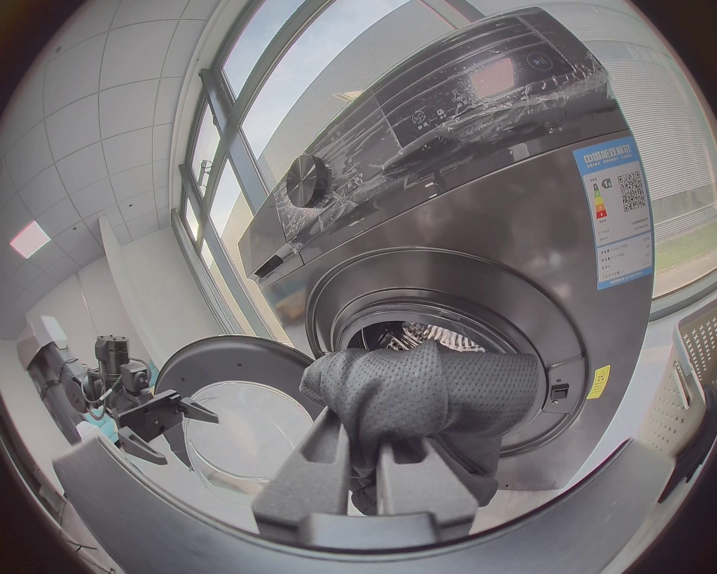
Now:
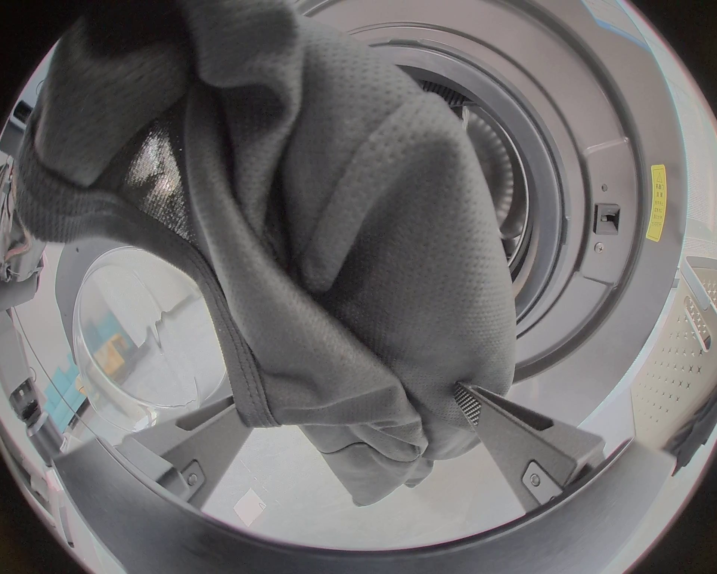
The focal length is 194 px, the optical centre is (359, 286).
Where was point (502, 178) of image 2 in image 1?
hidden
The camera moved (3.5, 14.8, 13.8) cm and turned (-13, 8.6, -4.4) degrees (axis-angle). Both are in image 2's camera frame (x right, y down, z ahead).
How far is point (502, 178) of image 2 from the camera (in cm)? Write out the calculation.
In image 1: hidden, so can't triangulate
Depth ≈ 30.1 cm
